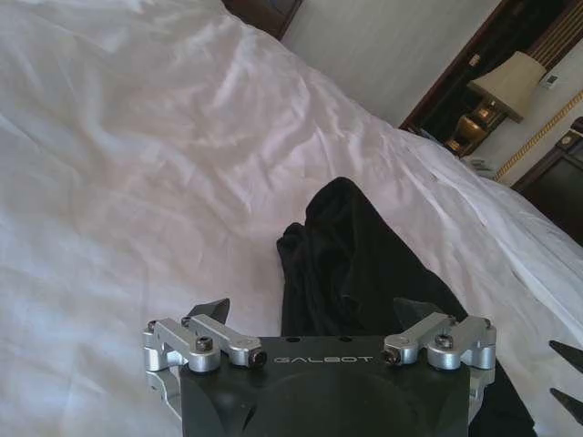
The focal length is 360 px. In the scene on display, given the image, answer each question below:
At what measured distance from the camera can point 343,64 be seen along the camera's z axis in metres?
3.414

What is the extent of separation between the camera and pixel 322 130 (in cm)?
78.9

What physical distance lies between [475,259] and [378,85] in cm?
316.4

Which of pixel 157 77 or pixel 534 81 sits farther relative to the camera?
pixel 534 81

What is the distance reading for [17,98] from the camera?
27.0 centimetres

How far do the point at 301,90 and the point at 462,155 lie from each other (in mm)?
2031

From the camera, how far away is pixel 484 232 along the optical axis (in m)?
0.960

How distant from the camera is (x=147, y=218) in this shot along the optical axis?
28.6cm

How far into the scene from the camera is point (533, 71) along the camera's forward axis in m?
2.217

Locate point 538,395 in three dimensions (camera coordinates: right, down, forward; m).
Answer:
(0.324, 0.226, 0.471)

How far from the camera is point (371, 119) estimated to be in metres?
1.516

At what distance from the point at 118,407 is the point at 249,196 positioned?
0.268 meters

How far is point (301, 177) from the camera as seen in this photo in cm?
53.1

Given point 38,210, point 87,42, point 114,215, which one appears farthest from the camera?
point 87,42

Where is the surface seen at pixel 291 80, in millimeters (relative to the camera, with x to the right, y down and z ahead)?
(-5, -395, 990)

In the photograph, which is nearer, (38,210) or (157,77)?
(38,210)

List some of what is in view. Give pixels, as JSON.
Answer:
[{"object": "clothes", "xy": [355, 256]}]

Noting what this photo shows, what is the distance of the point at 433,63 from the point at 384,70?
46.8 cm
